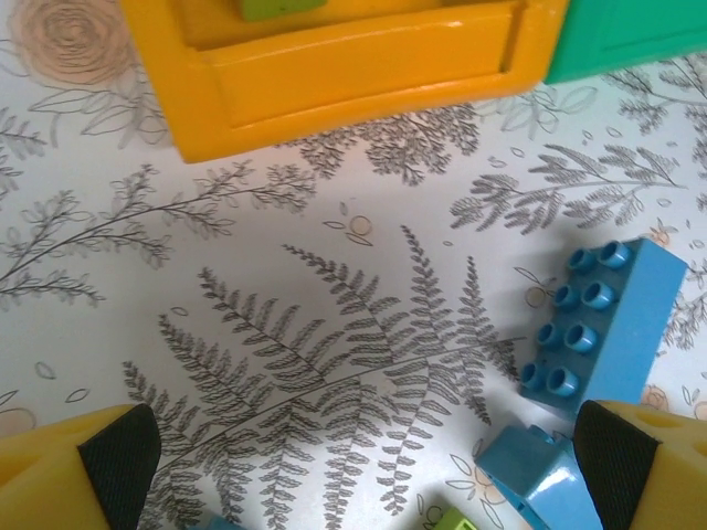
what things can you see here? a few blue toy bricks, bits of lime green blocks, an orange bin and a green one, all on a leafy patterned surface, plus the gripper's fingers.
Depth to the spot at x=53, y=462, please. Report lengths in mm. approx. 66 mm
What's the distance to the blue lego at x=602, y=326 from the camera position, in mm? approx. 139 mm
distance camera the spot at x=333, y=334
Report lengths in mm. approx. 150 mm
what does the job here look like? probably sorting toy bricks into bins
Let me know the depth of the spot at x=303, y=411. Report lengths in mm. approx. 145 mm
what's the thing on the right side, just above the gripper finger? a blue toy brick with studs
